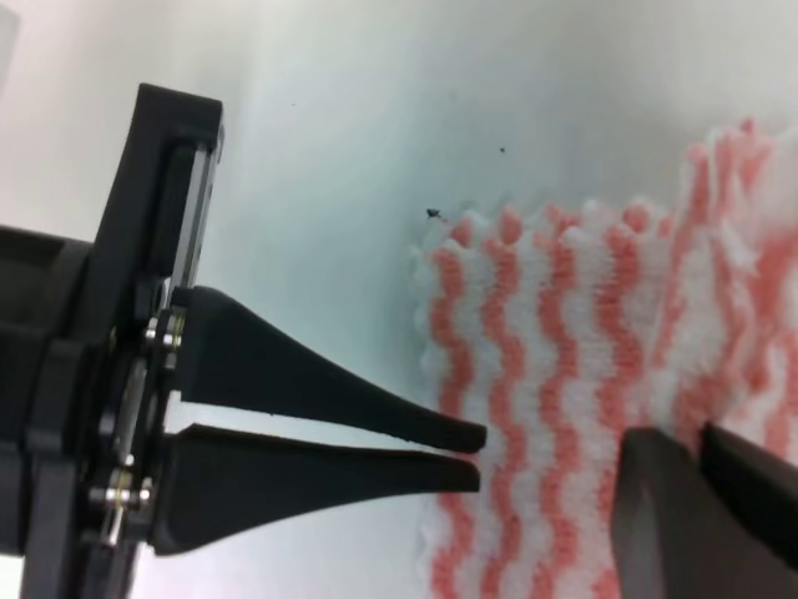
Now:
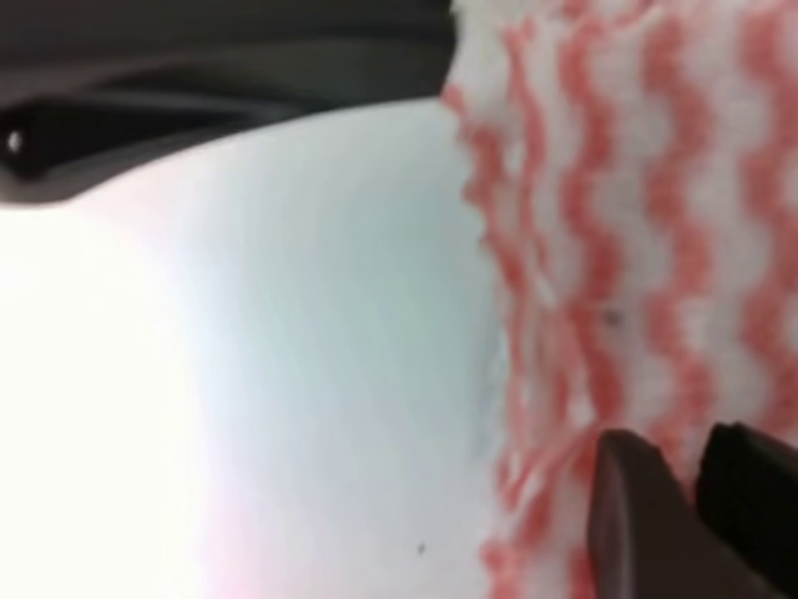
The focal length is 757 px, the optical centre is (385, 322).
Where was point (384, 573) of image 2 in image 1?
out of view
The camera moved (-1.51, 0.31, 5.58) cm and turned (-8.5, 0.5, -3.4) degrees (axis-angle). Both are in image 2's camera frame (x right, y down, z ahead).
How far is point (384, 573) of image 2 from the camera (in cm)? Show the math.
In image 1: out of view, so can't triangulate
Depth by eye ≈ 16.3 cm
